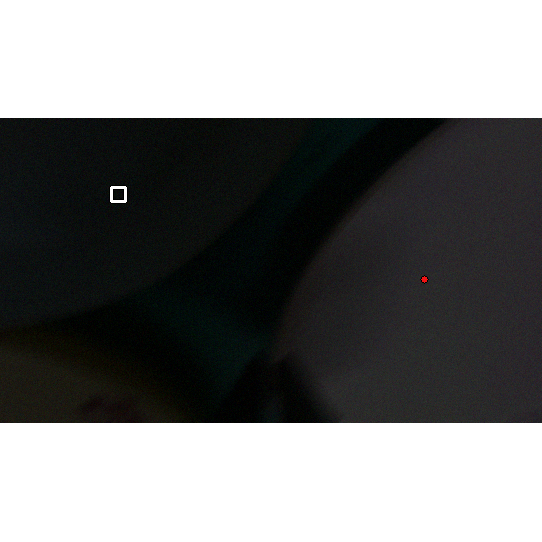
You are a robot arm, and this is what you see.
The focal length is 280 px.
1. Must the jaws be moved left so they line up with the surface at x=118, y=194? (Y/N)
Y
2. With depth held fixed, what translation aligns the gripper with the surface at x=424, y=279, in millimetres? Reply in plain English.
I'd say 58 mm right and 24 mm up.
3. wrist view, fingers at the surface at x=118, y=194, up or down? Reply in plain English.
Up, in its own frame.
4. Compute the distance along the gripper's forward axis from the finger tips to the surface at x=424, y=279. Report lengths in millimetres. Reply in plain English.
About 20 mm along the axis.
